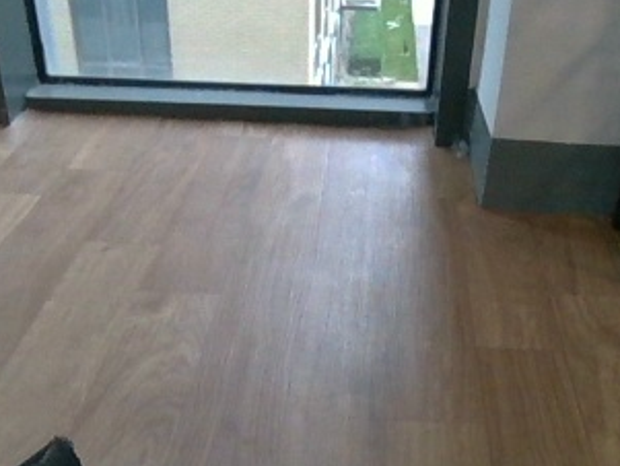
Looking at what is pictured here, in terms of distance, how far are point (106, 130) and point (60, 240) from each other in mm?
443

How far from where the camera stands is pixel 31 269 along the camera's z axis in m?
1.107

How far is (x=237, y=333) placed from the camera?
97.0 cm

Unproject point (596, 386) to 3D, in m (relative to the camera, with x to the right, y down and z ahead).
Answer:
(0.313, 0.168, 0.878)

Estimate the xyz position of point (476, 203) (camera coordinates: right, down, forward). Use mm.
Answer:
(265, -46, 1303)

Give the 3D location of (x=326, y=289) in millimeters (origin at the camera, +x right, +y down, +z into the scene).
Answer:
(22, 75, 1064)

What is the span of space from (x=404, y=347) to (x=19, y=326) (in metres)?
0.458

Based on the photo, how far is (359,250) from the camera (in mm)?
1160

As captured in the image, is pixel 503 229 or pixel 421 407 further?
pixel 503 229

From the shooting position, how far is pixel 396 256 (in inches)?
44.97

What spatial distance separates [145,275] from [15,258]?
0.625 feet

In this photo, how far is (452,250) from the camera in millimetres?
1163

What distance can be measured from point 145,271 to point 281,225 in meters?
0.224

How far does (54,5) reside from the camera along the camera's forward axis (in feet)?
5.672

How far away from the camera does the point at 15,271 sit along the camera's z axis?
3.613ft

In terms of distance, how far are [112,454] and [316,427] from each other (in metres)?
0.201

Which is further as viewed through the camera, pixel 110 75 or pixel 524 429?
pixel 110 75

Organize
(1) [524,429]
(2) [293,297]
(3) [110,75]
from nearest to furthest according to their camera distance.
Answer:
1. (1) [524,429]
2. (2) [293,297]
3. (3) [110,75]

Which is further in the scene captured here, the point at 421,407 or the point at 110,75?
the point at 110,75

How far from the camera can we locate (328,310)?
1.017m

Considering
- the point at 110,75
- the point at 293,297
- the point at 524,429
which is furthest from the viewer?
the point at 110,75

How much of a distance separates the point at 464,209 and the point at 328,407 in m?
0.533

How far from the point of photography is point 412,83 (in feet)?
5.699
